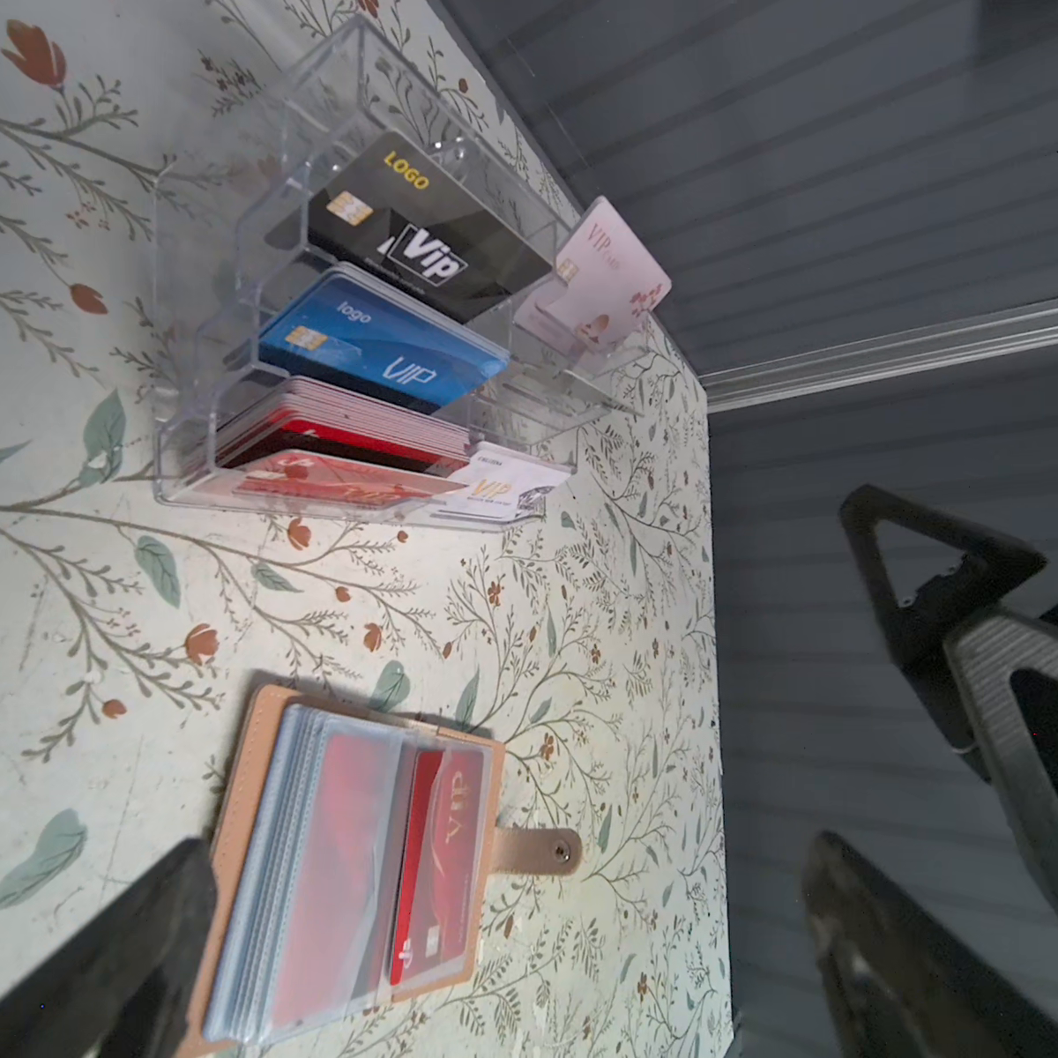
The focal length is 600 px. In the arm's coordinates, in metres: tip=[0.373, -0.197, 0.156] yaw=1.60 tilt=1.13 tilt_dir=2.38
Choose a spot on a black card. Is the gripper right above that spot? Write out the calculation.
Black card: pixel (395, 218)
Going straight down, the gripper lands at: (86, 789)
Error right in the image ≈ 0.026 m
Error up in the image ≈ 0.154 m
Image right, in the arm's axes = (cos(yaw), sin(yaw)) = (cos(1.60), sin(1.60)) = (-0.029, 1.000)
Image up, in the arm's axes = (-sin(yaw), cos(yaw)) = (-1.000, -0.029)
Move = error right · image right + error up · image up = 0.026 · (-0.029, 1.000) + 0.154 · (-1.000, -0.029) = (-0.155, 0.022) m
Goal = tip + move = (0.373, -0.197) + (-0.155, 0.022) = (0.218, -0.175) m
Length of the move = √((-0.155)² + 0.022²) = 0.157 m
Lined up (within 0.02 m)? 0.157 ≥ 0.02, so no
